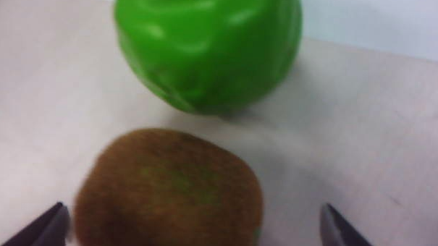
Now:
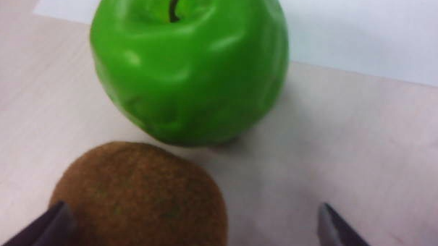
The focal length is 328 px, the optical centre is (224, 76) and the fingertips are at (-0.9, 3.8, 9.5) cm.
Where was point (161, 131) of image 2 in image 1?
[182, 99]
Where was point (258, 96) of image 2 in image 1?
[273, 67]
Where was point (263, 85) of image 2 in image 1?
[278, 56]
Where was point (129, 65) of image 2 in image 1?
[152, 37]
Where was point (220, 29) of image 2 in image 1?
[239, 2]
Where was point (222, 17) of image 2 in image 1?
out of view
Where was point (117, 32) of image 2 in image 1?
[140, 7]
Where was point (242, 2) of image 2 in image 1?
out of view
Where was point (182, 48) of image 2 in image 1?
[203, 21]
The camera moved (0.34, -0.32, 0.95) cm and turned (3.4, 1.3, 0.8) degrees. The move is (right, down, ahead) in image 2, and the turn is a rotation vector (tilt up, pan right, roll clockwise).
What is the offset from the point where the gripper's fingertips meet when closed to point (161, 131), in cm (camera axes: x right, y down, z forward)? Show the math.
Same point in image 1: (182, 99)
Lens distortion: small
With the camera's turn undone = (182, 99) rotated by (-3.4, -1.3, -0.8) degrees = (175, 119)
Parallax in x = 175 - 161 = 14 px
Pixels from centre = 175 - 224 = -49 px
Depth = (focal length * move right - pixels from centre * move ahead) / parallax = (328 * 0.34 - (-49) * 0.95) / 14 = (111.52 - (-46.55)) / 14 = 158.07 / 14 = 11.3 cm
Right of the camera = (x - centre x) * depth / focal length = (161 - 224) * 11.3 / 328 = -2.2 cm
Down from the camera = (y - centre y) * depth / focal length = (131 - 76) * 11.3 / 328 = 1.9 cm
From the fingertips = (right, down, depth) - fingertips = (-2.2, 1.9, 11.3) - (-0.9, 3.8, 9.5) = (-1.3, -1.9, 1.8) cm
Between the fingers? no
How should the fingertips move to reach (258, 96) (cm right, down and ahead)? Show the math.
Same point in image 1: (273, 67)
Lens distortion: small
With the camera's turn undone = (273, 67) rotated by (-3.4, -1.3, -0.8) degrees = (265, 86)
Parallax in y = 86 - 96 = -10 px
Pixels from centre = 86 - 76 = 10 px
Depth = (focal length * move down - pixels from centre * move ahead) / parallax = (328 * (-0.32) - 10 * 0.95) / (-10) = (-104.96 - 9.5) / (-10) = -114.46 / (-10) = 11.4 cm
Right of the camera = (x - centre x) * depth / focal length = (258 - 224) * 11.4 / 328 = 1.2 cm
Down from the camera = (y - centre y) * depth / focal length = (96 - 76) * 11.4 / 328 = 0.7 cm
From the fingertips = (right, down, depth) - fingertips = (1.2, 0.7, 11.4) - (-0.9, 3.8, 9.5) = (2.1, -3.1, 1.9) cm
Between the fingers? no
